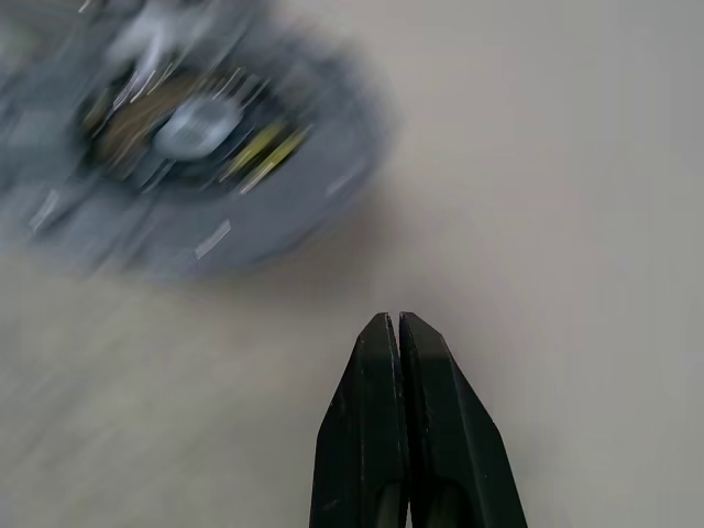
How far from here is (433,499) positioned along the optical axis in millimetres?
61

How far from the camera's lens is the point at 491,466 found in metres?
0.060

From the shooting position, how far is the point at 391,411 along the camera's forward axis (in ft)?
0.222

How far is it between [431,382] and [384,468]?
0.69 inches

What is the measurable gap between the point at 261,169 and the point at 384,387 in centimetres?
8.7

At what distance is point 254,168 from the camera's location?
0.444 feet

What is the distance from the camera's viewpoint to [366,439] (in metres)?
0.063

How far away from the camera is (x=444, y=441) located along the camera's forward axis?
63mm

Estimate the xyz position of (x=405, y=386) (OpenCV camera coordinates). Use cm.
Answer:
(1.0, 2.3, 7.8)

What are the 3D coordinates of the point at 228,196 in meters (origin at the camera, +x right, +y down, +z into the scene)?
(-0.036, -0.020, 0.132)

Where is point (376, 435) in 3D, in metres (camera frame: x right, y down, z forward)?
(0.004, 0.026, 0.064)

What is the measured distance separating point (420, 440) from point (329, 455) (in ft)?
0.046

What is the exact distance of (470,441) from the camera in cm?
6.3

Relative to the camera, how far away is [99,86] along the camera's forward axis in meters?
0.138

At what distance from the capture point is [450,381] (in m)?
0.072
